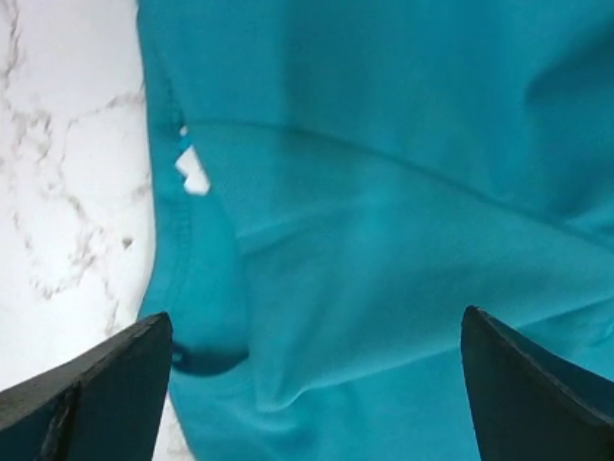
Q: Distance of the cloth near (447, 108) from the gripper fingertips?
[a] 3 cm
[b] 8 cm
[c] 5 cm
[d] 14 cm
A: b
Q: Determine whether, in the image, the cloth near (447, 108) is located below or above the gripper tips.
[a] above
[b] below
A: a
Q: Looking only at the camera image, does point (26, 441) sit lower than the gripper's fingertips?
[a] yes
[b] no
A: a
